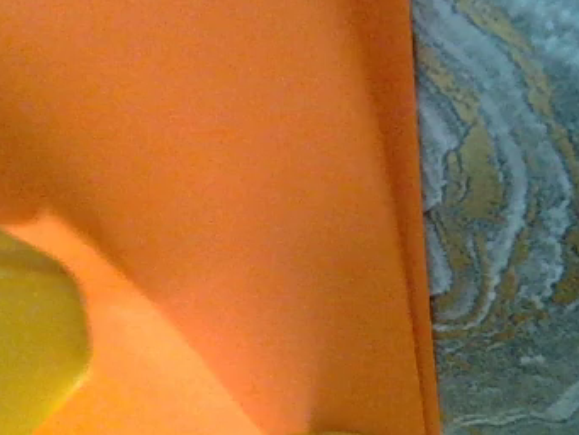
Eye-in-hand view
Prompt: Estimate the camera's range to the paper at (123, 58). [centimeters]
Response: around 8.4 cm

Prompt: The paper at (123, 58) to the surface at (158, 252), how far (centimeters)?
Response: around 2.7 cm

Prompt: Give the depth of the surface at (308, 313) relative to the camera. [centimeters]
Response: around 8.3 cm

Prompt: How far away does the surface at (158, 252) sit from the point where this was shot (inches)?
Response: around 3.7 in

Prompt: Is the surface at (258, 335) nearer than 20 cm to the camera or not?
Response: yes

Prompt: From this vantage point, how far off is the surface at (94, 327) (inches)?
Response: around 4.2 in

